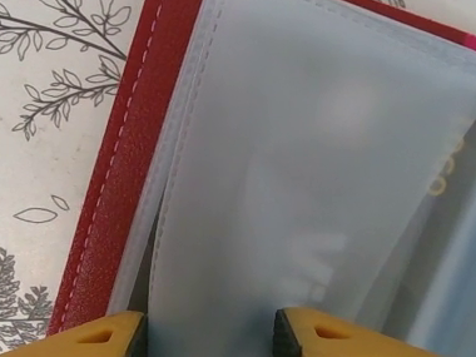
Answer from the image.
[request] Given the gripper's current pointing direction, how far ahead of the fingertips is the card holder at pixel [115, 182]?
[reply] 2.1 cm
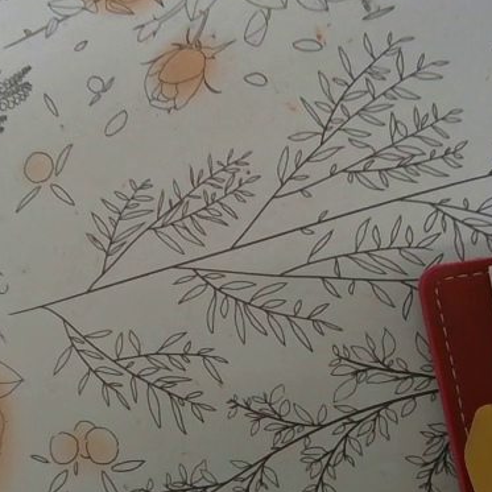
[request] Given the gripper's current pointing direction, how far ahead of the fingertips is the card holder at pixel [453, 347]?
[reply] 2.1 cm
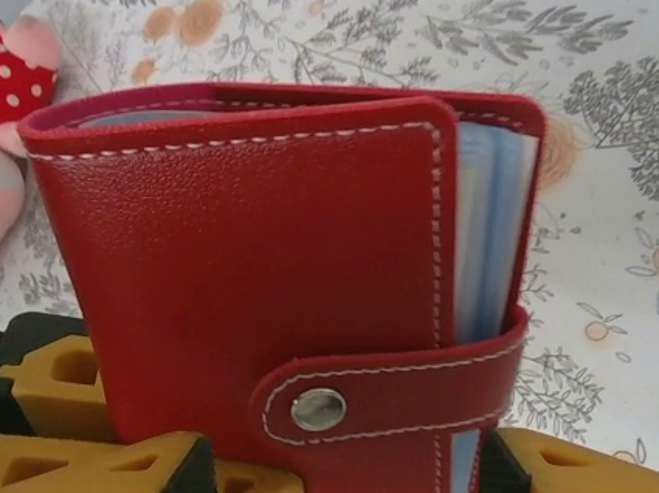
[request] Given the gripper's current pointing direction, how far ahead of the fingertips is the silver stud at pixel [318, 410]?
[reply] 1.6 cm
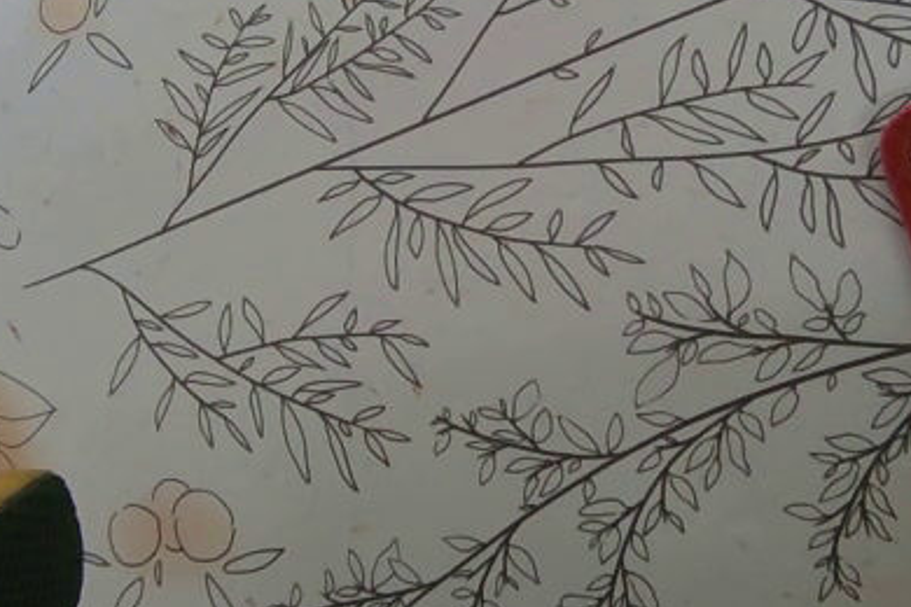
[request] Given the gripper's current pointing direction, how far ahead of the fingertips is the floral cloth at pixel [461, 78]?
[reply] 4.2 cm
